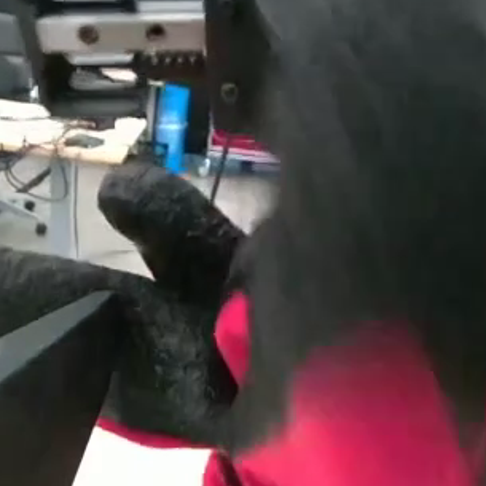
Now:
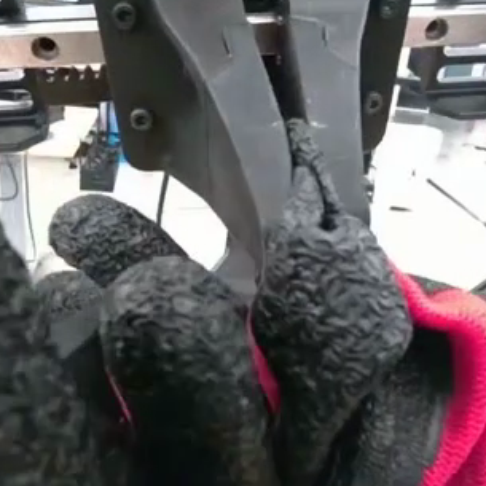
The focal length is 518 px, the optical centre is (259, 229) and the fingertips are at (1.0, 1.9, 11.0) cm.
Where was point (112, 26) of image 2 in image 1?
[216, 13]
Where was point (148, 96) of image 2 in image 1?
[239, 71]
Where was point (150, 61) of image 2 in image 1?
[244, 42]
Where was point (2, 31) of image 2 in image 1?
[122, 18]
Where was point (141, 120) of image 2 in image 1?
[231, 92]
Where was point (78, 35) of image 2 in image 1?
[184, 23]
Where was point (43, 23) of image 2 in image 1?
[154, 13]
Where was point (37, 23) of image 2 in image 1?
[148, 13]
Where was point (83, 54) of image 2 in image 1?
[186, 39]
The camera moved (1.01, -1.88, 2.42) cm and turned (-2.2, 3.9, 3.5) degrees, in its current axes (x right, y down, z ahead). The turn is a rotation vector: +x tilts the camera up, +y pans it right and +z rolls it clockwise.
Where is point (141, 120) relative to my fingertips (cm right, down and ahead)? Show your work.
Match in image 1: (231, 92)
Lens distortion: small
Corrected for the turn = (231, 92) rotated by (2.2, -3.9, -3.5) degrees = (186, 73)
Parallax in y = 73 - 120 = -47 px
Pixels from centre = 73 - 229 = -156 px
Depth = (focal length · move down - pixels from centre · move ahead) / parallax = (518 · (-1.88) - (-156) · 2.42) / (-47) = (-973.84 - (-377.52)) / (-47) = -596.32 / (-47) = 12.7 cm
Right of the camera = (x - centre x) · depth / focal length = (141 - 259) · 12.7 / 518 = -2.9 cm
Down from the camera = (y - centre y) · depth / focal length = (120 - 229) · 12.7 / 518 = -2.7 cm
From the fingertips = (right, down, depth) - fingertips = (-2.9, -2.7, 12.7) - (1.0, 1.9, 11.0) = (-3.9, -4.6, 1.7) cm
Between the fingers? no
